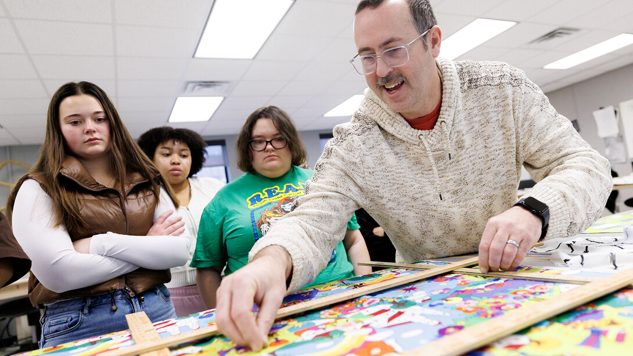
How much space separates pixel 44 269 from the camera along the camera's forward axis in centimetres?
120

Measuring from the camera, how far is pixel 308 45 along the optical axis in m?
4.11

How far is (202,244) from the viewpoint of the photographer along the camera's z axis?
1.76 m

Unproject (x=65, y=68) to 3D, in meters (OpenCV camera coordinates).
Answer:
(-2.49, -1.09, 3.91)

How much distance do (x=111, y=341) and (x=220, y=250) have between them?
1.03m

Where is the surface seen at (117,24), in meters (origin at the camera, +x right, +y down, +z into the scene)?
(-1.61, -1.24, 3.20)

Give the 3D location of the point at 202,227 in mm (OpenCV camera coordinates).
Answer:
(-502, 221, 1749)

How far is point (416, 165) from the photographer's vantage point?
122cm

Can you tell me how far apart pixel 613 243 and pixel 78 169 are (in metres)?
1.62

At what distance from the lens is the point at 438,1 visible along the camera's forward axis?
11.5 ft

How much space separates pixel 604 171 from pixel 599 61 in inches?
265

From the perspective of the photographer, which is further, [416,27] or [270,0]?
[270,0]

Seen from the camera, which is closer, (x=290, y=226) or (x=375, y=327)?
(x=375, y=327)

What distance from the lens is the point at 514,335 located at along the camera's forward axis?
1.68ft

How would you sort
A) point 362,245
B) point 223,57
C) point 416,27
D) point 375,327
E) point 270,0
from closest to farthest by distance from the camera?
point 375,327 → point 416,27 → point 362,245 → point 270,0 → point 223,57

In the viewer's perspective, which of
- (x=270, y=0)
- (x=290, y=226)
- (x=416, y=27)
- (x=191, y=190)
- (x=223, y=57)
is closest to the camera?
(x=290, y=226)

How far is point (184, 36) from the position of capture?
3.55 m

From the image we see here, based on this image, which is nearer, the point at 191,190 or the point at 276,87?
the point at 191,190

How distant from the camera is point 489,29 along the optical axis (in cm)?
433

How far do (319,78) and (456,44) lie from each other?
1.75 meters

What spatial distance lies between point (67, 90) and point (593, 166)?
1.72 meters

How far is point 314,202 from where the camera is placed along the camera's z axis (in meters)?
1.08

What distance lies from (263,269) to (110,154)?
1.04 metres
